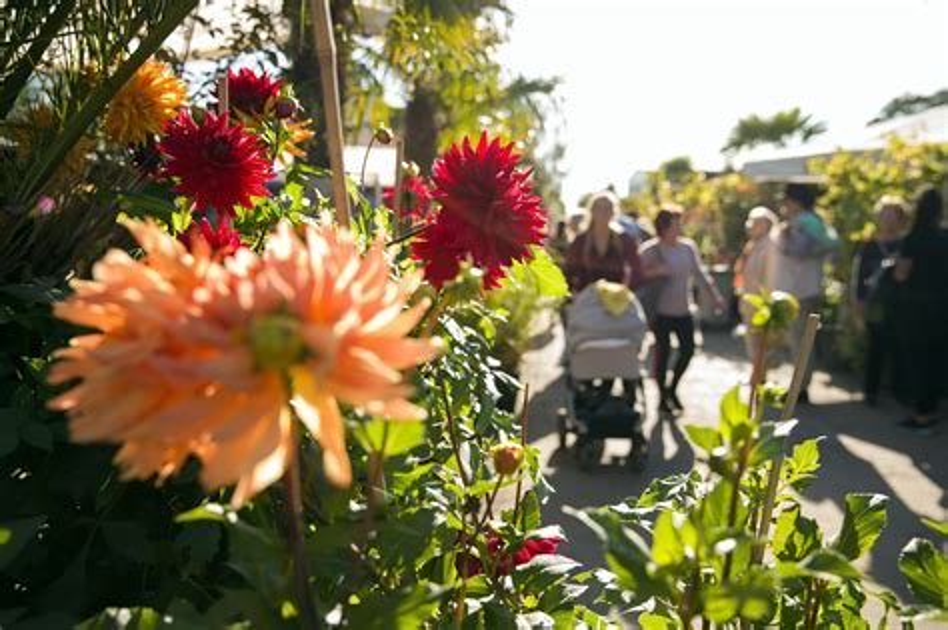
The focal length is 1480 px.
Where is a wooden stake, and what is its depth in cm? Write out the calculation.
Position in the image: (785, 417)
Endpoints: (755, 563), (813, 315)
Apparent size = sqrt((813 - 755)^2 + (563 - 315)^2) = 255 px
True size: about 40.0 cm
Depth = focal length * true size / apparent size = 1480 * 40.0 / 255 = 232.2 cm
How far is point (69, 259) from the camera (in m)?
2.535
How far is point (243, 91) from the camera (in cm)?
262.6
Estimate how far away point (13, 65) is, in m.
2.717
